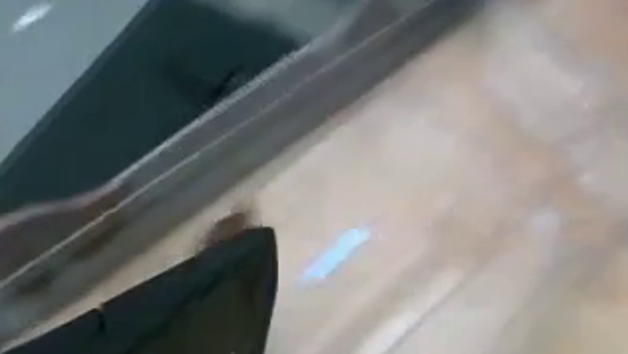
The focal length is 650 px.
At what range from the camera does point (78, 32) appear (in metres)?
1.400

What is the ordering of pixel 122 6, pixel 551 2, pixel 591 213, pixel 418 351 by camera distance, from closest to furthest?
pixel 418 351 < pixel 591 213 < pixel 551 2 < pixel 122 6

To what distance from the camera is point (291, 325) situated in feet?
1.081

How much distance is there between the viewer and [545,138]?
1.237ft

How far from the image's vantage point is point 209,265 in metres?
0.093

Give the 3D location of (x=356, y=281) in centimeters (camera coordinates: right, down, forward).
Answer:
(2.3, 5.4, 33.9)

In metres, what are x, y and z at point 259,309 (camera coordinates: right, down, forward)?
(-0.008, 0.020, 0.103)

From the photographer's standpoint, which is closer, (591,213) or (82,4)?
(591,213)

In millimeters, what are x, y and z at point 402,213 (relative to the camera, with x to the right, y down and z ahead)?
(49, 20, 355)

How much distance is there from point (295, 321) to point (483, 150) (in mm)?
145

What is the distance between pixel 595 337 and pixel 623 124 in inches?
5.48

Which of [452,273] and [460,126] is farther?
[460,126]

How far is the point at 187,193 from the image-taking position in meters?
0.345

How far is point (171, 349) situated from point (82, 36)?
1.425 m

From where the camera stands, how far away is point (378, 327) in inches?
12.97

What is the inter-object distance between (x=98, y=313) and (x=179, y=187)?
0.263 m

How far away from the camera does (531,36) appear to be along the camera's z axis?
0.410 metres

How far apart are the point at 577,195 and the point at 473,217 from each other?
6.6 centimetres

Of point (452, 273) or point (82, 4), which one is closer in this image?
point (452, 273)

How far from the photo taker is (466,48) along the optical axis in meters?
0.405

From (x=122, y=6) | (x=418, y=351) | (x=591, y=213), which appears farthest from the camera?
(x=122, y=6)

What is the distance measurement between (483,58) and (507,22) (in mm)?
37

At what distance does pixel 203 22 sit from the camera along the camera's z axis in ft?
2.774
